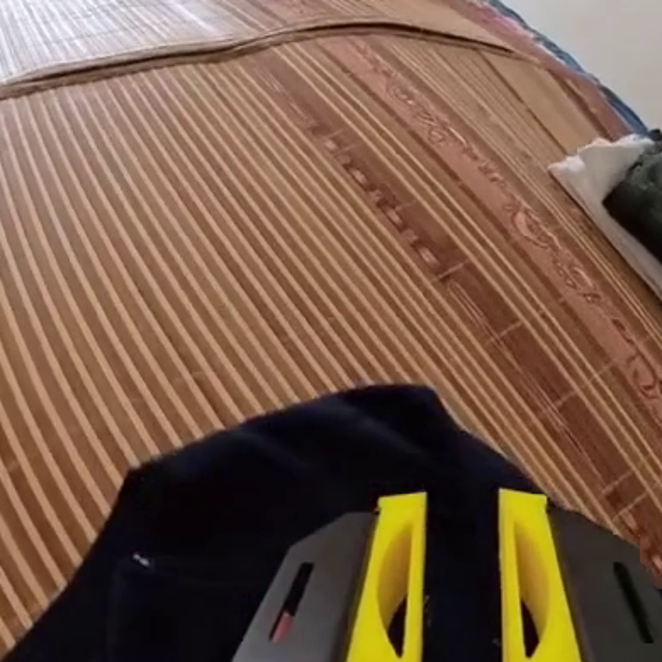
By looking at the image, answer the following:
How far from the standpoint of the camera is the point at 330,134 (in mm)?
514

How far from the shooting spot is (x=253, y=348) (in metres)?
0.330

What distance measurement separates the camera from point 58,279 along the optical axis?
320 millimetres

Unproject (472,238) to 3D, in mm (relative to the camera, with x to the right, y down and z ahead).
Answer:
(133, -95, 466)

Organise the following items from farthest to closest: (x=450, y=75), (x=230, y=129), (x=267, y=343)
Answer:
(x=450, y=75), (x=230, y=129), (x=267, y=343)

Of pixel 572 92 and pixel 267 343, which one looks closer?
pixel 267 343

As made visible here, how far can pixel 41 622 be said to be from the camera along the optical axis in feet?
0.644

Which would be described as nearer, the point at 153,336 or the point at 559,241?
the point at 153,336

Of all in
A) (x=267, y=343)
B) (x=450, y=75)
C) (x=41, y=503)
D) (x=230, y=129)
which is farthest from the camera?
(x=450, y=75)

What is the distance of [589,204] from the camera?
0.563m

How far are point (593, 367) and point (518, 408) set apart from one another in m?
0.106

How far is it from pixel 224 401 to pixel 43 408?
0.111m

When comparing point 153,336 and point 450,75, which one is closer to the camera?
point 153,336

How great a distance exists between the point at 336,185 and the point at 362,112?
133 mm

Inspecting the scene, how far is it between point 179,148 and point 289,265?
0.168m

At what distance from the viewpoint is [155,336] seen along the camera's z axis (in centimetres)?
31.4

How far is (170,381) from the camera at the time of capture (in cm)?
29.8

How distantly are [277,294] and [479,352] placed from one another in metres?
0.170

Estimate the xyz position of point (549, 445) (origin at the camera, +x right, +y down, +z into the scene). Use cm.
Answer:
(17.8, 8.8, 35.7)

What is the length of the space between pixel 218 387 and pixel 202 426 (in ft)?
0.094

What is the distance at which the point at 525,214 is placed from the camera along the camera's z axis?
507 millimetres

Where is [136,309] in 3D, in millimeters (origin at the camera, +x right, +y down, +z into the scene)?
(-130, -20, 323)

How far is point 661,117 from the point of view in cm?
271.8
